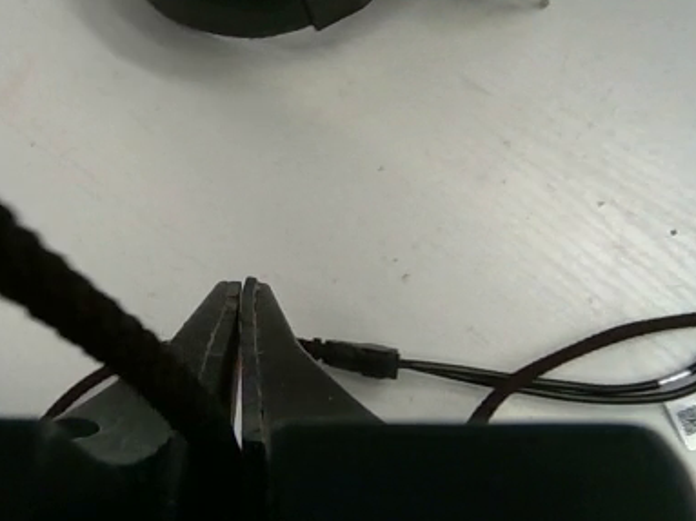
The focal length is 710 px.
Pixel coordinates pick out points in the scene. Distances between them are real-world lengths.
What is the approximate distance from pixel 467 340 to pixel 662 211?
0.08 metres

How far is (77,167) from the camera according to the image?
260 millimetres

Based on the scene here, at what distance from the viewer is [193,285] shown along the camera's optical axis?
245 mm

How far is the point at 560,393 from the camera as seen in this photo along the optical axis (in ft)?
0.76

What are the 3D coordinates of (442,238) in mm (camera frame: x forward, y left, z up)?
(250, -32, 8)

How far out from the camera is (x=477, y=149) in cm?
26.0

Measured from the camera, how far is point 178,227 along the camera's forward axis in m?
0.25

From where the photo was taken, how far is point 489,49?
0.27 m

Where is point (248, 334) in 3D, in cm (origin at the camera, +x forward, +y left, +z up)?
(11.1, 1.6, -1.2)

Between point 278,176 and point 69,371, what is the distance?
100mm

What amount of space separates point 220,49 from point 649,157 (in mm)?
163

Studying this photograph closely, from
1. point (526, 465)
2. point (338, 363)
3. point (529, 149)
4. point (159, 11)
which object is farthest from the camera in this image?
point (159, 11)

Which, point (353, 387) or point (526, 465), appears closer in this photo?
point (526, 465)

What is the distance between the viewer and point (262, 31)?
254 mm

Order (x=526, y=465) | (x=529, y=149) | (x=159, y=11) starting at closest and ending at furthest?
(x=526, y=465) < (x=529, y=149) < (x=159, y=11)

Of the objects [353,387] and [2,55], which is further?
[2,55]

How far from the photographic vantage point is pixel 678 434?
0.23m

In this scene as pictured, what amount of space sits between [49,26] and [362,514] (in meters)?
0.30

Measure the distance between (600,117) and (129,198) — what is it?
17.3 centimetres

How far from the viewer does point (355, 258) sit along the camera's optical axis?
24.8cm

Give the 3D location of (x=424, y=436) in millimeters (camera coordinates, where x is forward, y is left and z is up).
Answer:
(34, -3, -8)

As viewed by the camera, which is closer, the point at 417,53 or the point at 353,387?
the point at 353,387

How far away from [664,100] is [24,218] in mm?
237
